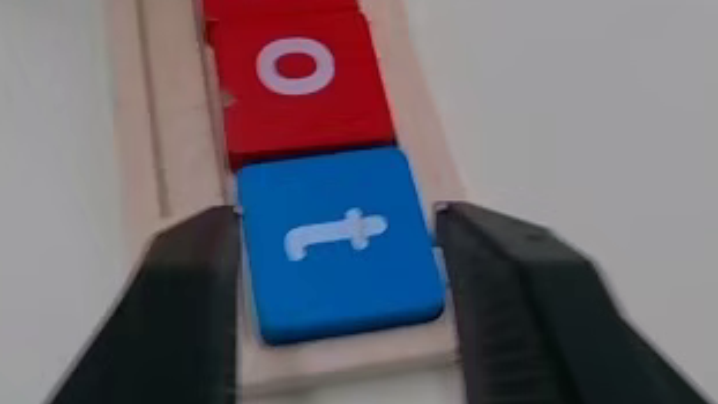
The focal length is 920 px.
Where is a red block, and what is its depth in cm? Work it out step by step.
Location: (298, 79)
Edges: (222, 98), (377, 70)
Apparent size = sqrt((377 - 222)^2 + (98 - 70)^2) = 158 px
Real size ≈ 3.1 cm
Depth = focal length * real size / apparent size = 920 * 3.1 / 158 = 18.1 cm
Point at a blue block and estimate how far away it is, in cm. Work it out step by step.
Location: (340, 252)
Edges: (326, 155), (354, 331)
Apparent size = sqrt((354 - 326)^2 + (331 - 155)^2) = 178 px
Real size ≈ 3.3 cm
Depth = focal length * real size / apparent size = 920 * 3.3 / 178 = 17.1 cm
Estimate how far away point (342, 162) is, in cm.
16.8
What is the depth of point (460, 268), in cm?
9.6
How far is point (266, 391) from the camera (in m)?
0.155
